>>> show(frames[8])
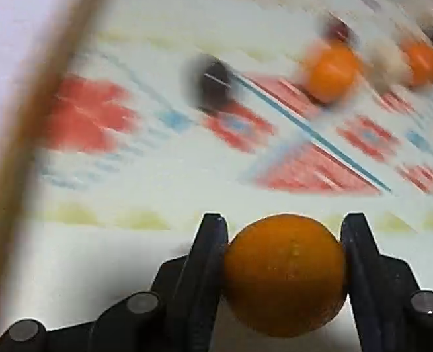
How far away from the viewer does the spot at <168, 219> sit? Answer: 7.1 inches
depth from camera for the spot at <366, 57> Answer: 10.8 inches
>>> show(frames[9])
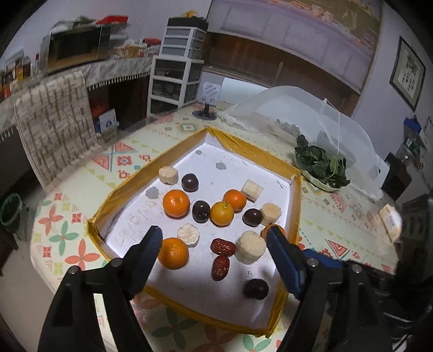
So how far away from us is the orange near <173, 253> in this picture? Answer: 6.1 inches
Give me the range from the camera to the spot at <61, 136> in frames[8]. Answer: 7.6 inches
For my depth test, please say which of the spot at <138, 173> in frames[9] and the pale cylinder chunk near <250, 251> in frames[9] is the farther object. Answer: the spot at <138, 173> in frames[9]
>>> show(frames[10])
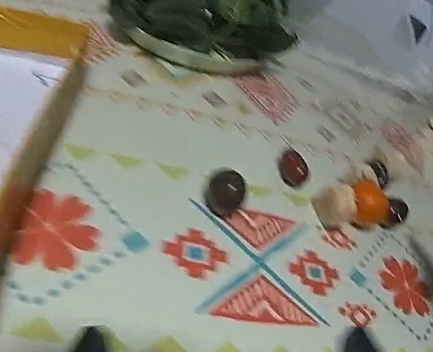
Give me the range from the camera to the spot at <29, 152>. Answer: 7.2 inches
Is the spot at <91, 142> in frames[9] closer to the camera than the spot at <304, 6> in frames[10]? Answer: no
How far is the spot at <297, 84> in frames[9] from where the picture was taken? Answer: 46.3 inches
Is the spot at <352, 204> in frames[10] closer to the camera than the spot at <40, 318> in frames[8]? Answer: no
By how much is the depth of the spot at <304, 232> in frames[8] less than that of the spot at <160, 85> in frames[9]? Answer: 46.0 inches
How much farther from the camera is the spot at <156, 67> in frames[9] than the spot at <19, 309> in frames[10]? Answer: 39.5 inches
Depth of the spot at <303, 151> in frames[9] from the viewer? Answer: 15.9 inches
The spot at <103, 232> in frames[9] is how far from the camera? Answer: 6.4 inches
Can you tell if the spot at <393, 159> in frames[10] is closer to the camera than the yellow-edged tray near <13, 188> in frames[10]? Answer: no
